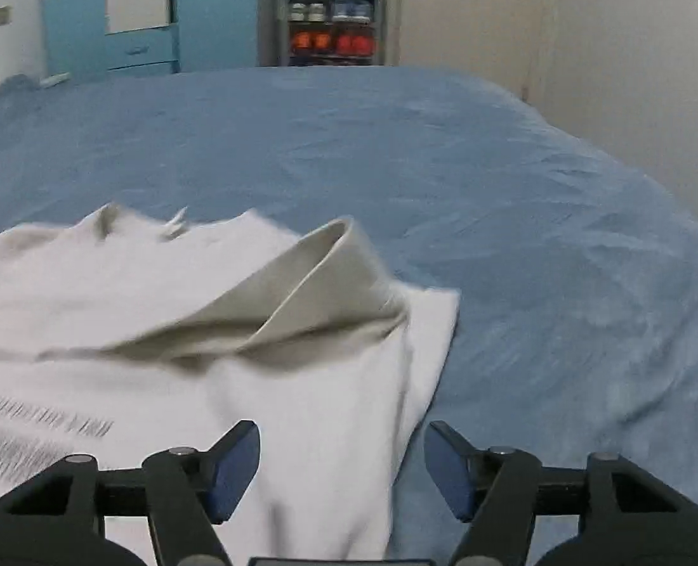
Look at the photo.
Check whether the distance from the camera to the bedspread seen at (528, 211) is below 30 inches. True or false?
True

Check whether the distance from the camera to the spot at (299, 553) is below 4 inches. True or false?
False

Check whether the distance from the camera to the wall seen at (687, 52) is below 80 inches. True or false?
True

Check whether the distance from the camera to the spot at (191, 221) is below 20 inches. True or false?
True

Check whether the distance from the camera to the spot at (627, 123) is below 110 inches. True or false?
True

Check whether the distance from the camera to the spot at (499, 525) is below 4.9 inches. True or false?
True

